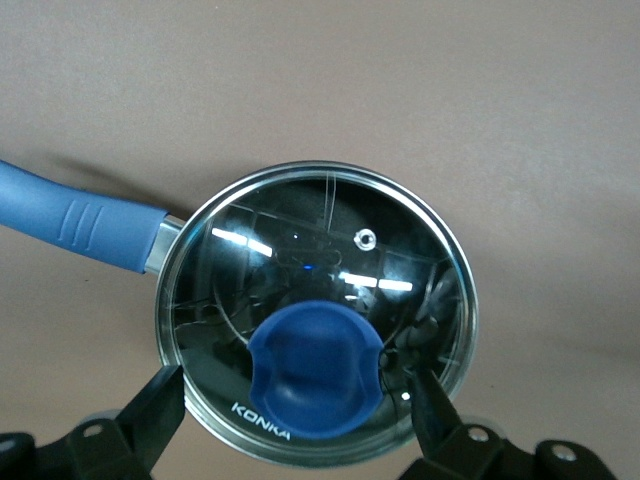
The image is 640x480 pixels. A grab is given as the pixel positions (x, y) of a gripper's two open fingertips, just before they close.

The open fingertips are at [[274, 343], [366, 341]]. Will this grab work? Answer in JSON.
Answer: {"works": false, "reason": "too_narrow"}

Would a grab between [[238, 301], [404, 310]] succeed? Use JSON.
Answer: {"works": true}

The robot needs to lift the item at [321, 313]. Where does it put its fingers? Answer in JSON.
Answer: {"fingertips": [[239, 330], [402, 354]]}

